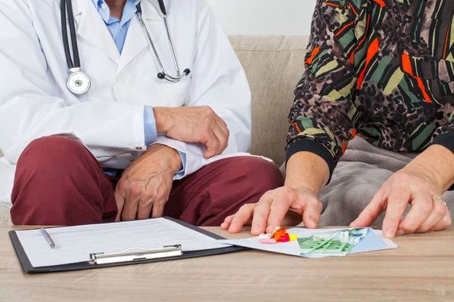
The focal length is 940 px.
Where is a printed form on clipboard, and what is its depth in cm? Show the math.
Position in the image: (114, 244)
Opposite edges: (17, 251), (241, 249)
Span in the image = √((241 - 17)² + (251 - 249)²) = 224 px
True span ≈ 31.1 cm
Depth = focal length × true span / span in the image = 940 × 31.1 / 224 = 130.5 cm
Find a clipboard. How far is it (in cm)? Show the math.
Position in the image: (125, 254)
Opposite edges: (20, 263), (245, 249)
Span in the image = √((245 - 20)² + (263 - 249)²) = 225 px
True span ≈ 29.5 cm
Depth = focal length × true span / span in the image = 940 × 29.5 / 225 = 123.2 cm
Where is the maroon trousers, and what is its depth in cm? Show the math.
Position in the image: (92, 199)
Opposite edges: (15, 186), (278, 186)
Span in the image = 278 - 15 = 263 px
True span ≈ 48.5 cm
Depth = focal length × true span / span in the image = 940 × 48.5 / 263 = 173.3 cm
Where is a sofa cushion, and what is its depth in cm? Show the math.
Position in the image: (270, 87)
Opposite edges: (270, 37), (270, 158)
Span in the image = 158 - 37 = 121 px
True span ≈ 34.3 cm
Depth = focal length × true span / span in the image = 940 × 34.3 / 121 = 266.5 cm
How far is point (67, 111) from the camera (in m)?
1.907
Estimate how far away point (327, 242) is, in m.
1.299
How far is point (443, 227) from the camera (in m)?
1.433
